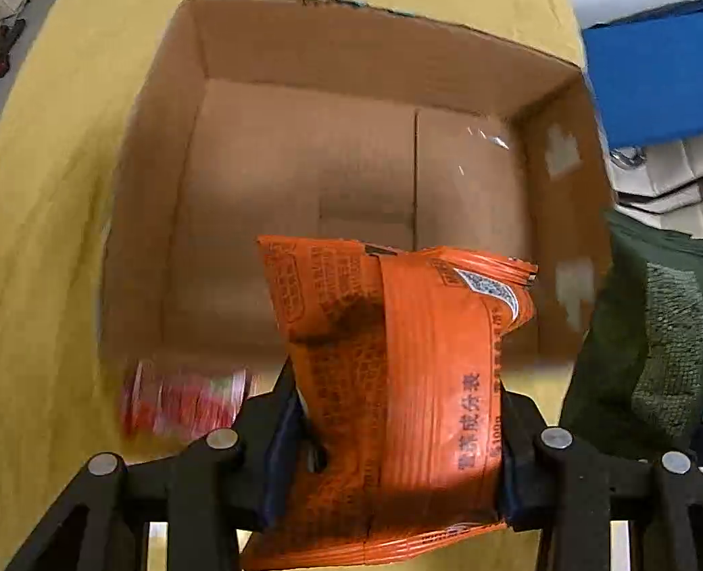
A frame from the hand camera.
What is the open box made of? Brown cardboard
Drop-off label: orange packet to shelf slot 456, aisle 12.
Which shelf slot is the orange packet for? The orange packet goes to shelf slot 456.
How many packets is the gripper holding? One packet
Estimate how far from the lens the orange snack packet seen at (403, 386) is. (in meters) 0.080 metres
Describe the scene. A black gripper holds a crinkly orange packet with printed text in front of an open, nearly empty cardboard box. The box rests on a yellow surface, with a smaller red packet near its lower left corner. A dark green fabric item and something blue are on the right.
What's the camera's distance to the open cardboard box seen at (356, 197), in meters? 0.339 metres
